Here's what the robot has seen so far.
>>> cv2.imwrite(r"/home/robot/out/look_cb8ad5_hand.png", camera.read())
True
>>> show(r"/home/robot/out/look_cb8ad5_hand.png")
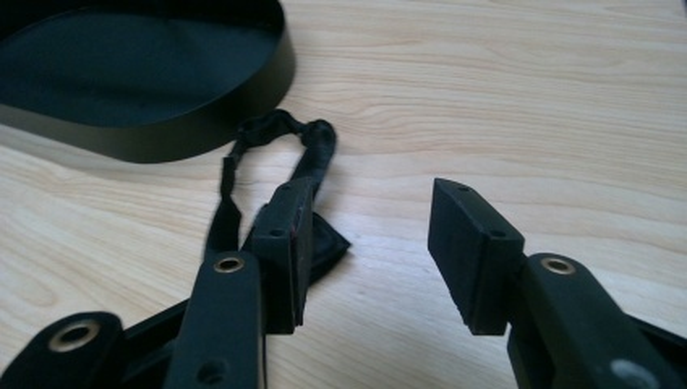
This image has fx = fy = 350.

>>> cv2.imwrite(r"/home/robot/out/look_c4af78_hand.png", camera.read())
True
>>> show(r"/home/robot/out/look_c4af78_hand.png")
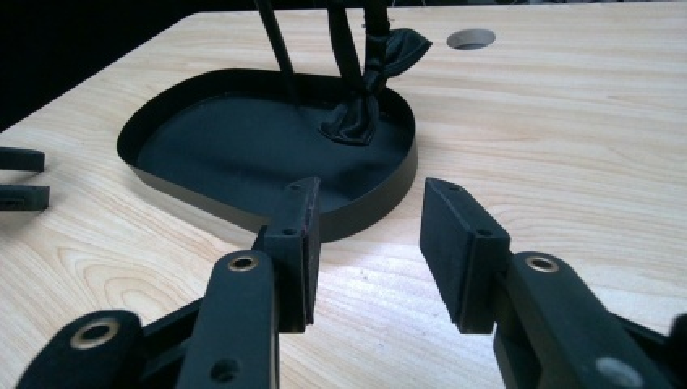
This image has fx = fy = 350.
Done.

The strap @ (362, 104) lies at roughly 0.238 meters from the camera.
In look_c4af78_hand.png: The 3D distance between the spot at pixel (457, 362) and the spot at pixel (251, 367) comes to 0.149 meters.
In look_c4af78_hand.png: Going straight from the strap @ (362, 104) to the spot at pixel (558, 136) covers 0.144 meters.
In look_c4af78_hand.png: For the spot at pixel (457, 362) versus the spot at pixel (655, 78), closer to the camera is the spot at pixel (457, 362).
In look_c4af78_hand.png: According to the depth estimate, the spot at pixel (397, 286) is 0.201 meters from the camera.
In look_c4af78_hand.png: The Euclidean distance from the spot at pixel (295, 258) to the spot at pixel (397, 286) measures 0.138 meters.
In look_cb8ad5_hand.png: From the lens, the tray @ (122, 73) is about 0.260 meters away.
